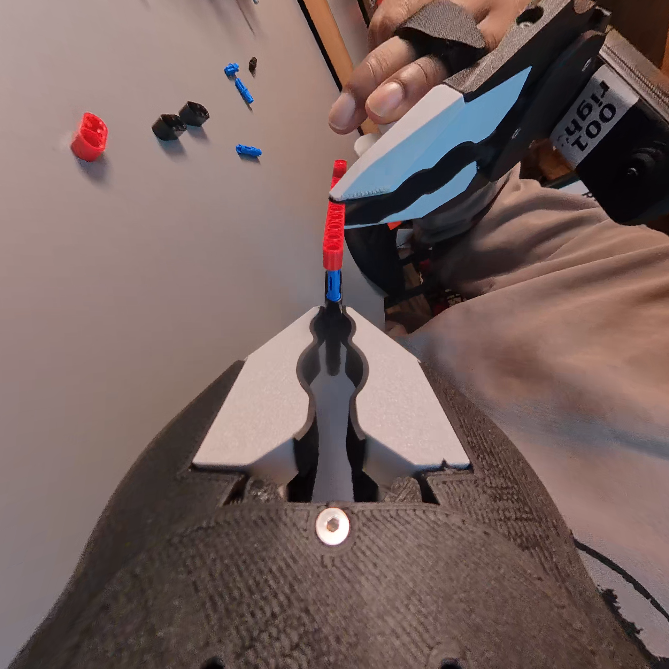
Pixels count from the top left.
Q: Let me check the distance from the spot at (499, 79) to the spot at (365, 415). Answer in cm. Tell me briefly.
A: The estimated distance from the spot at (365, 415) to the spot at (499, 79) is 14.5 cm.
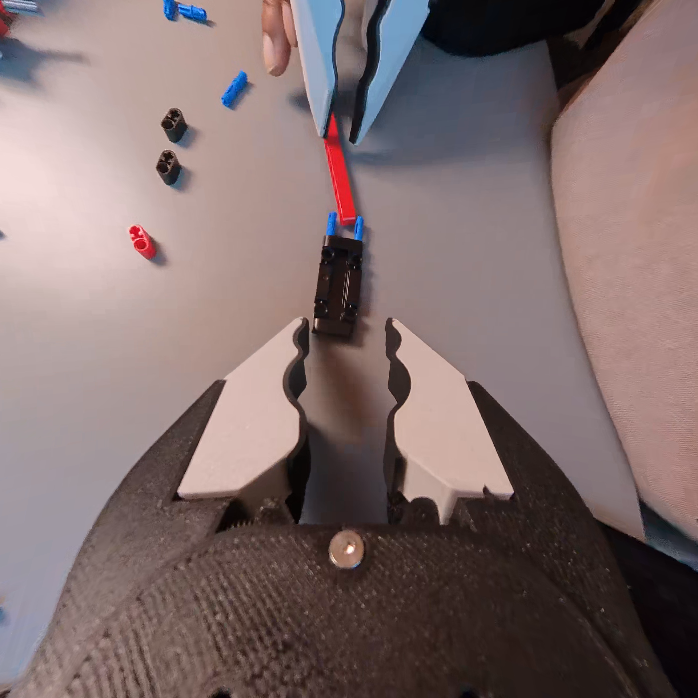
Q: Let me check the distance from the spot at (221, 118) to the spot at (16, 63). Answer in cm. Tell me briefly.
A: The estimated distance from the spot at (16, 63) to the spot at (221, 118) is 11.0 cm.
